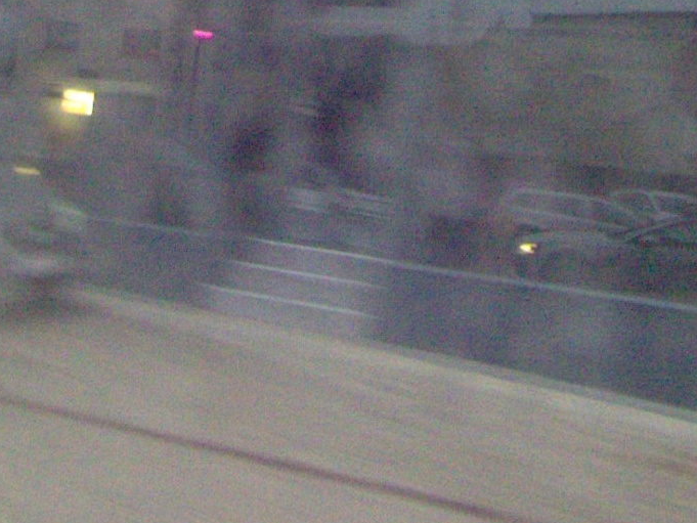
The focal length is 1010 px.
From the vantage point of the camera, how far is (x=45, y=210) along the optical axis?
22.4ft

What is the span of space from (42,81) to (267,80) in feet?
11.1

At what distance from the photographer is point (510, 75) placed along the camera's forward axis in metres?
12.2

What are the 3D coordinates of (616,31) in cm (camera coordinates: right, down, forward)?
(303, -253, 1163)

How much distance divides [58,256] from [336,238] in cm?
245

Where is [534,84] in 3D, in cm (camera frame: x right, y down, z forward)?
(220, -203, 1213)

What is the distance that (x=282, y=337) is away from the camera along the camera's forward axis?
757cm

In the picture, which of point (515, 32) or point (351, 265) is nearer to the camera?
point (351, 265)

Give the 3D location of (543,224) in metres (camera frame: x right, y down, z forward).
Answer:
(1.40, -0.27, 7.51)

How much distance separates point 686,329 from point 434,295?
1.70m

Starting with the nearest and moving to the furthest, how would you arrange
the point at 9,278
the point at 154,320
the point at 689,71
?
the point at 9,278
the point at 154,320
the point at 689,71

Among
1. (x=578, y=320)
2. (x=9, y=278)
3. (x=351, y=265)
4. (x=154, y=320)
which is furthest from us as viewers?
(x=351, y=265)

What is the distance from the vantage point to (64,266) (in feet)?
23.3

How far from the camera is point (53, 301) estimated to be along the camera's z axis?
6.91 meters

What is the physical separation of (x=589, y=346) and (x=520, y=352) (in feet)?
1.54

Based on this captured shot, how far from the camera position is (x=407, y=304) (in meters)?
7.57

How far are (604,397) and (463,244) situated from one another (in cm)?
168

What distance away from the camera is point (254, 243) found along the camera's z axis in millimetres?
8504

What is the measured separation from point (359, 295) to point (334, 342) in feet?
1.90

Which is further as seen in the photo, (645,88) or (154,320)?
(645,88)

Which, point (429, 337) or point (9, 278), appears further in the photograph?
point (429, 337)

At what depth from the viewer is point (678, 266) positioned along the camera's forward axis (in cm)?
692

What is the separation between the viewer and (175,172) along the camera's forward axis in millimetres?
8971
